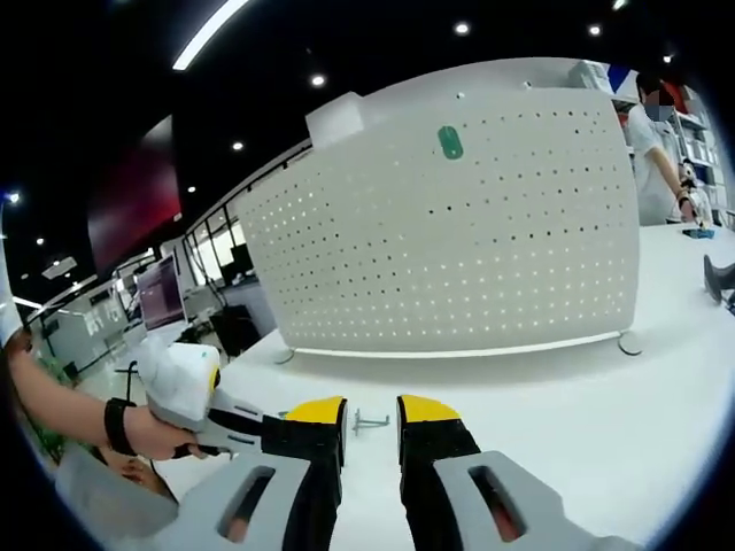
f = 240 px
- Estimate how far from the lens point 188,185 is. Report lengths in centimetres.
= 348.0
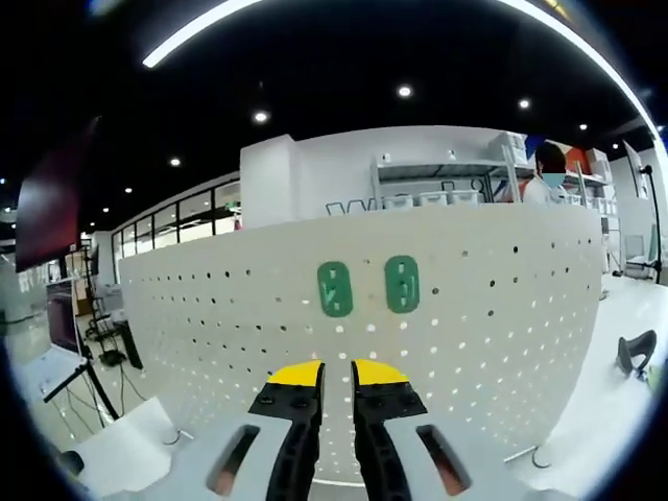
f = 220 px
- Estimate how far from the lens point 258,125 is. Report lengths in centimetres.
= 256.8
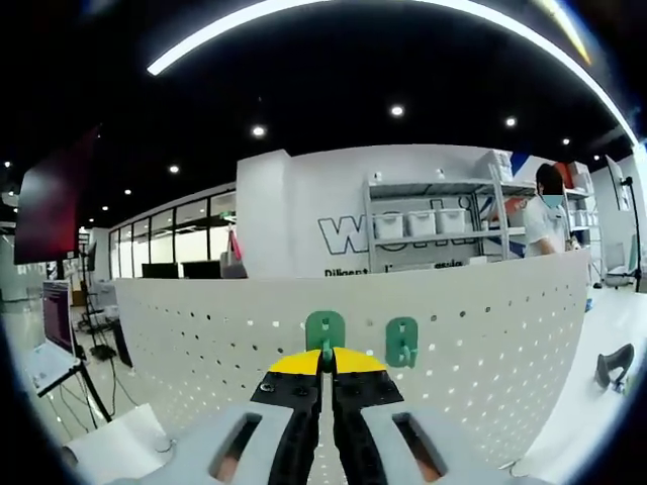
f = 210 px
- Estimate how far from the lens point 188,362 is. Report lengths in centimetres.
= 19.5
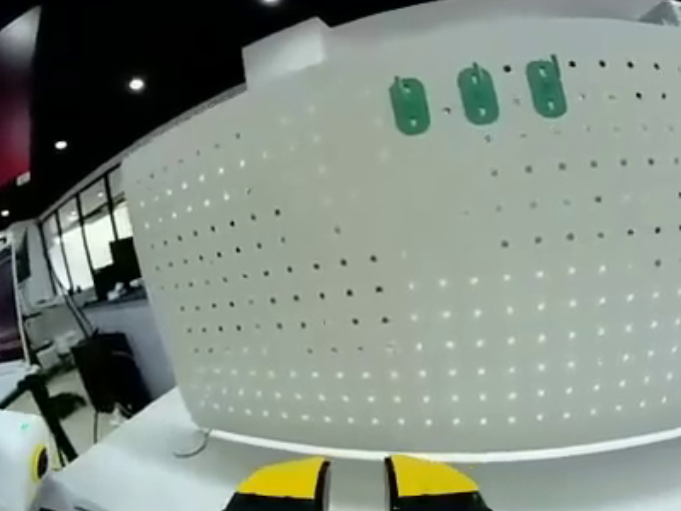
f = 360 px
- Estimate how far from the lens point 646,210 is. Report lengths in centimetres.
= 19.7
